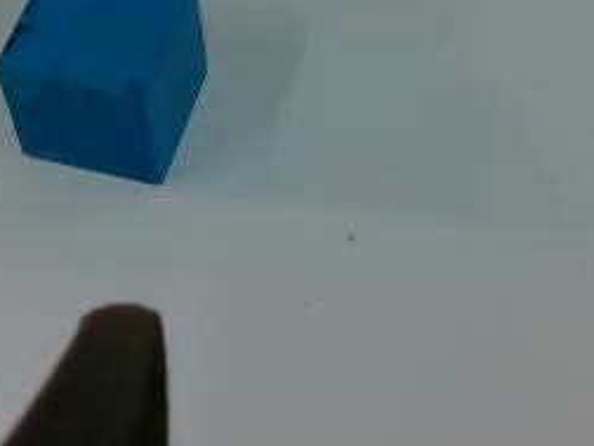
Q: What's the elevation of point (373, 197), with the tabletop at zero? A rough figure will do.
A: Approximately 0 cm
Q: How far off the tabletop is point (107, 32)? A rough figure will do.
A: Approximately 5 cm
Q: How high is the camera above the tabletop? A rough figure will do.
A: Approximately 38 cm
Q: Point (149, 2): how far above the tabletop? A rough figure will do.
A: Approximately 5 cm
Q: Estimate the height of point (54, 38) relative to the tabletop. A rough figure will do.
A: Approximately 5 cm
